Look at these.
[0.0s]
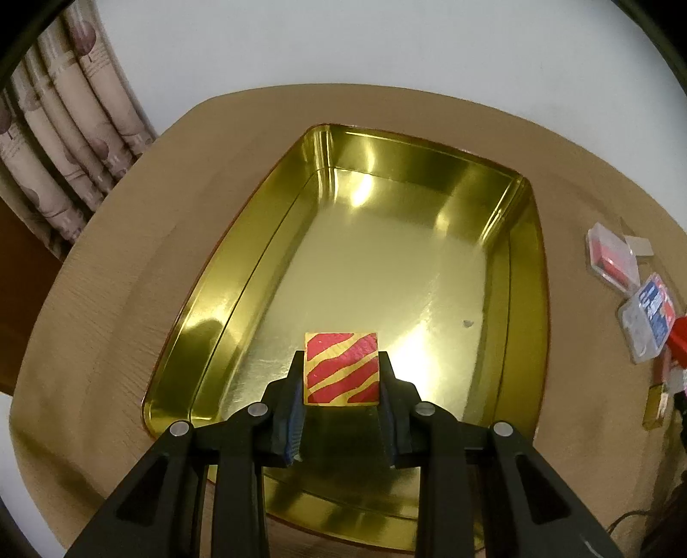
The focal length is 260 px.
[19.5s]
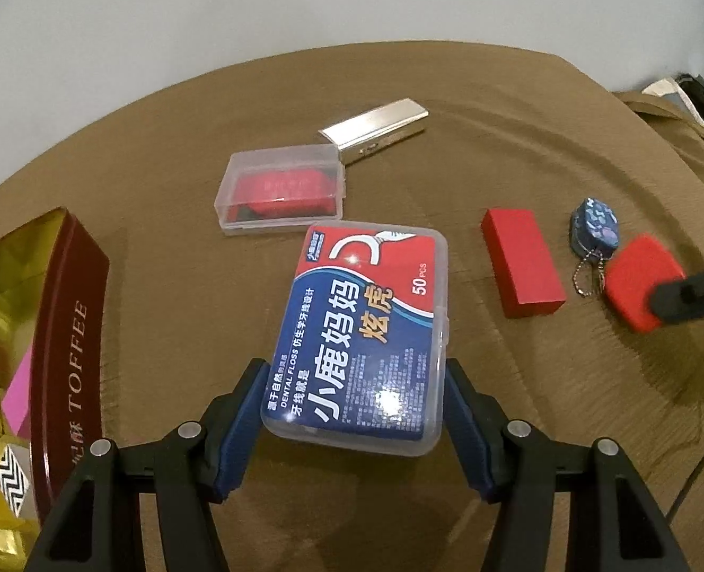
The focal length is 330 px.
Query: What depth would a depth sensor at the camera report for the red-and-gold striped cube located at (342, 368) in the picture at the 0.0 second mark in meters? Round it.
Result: 0.11 m
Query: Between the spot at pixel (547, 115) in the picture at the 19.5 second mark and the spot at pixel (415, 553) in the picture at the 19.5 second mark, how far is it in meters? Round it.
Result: 0.47 m
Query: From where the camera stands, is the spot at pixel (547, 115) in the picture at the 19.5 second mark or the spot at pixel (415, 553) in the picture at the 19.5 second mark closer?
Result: The spot at pixel (415, 553) in the picture at the 19.5 second mark
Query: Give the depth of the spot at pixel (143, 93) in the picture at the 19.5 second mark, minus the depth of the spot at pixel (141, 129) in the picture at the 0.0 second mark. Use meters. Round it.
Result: -0.18 m
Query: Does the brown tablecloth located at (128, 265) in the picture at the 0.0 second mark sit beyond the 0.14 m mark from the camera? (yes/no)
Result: Yes
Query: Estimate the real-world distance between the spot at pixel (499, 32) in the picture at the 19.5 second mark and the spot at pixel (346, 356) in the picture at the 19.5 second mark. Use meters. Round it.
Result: 0.57 m
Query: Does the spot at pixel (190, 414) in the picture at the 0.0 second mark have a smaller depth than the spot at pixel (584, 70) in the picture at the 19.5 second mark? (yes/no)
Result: Yes
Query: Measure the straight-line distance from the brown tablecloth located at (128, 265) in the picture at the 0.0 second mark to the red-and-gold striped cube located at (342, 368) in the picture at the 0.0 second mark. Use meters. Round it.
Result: 0.24 m
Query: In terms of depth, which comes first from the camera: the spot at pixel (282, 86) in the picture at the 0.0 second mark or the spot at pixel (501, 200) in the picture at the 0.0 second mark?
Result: The spot at pixel (501, 200) in the picture at the 0.0 second mark
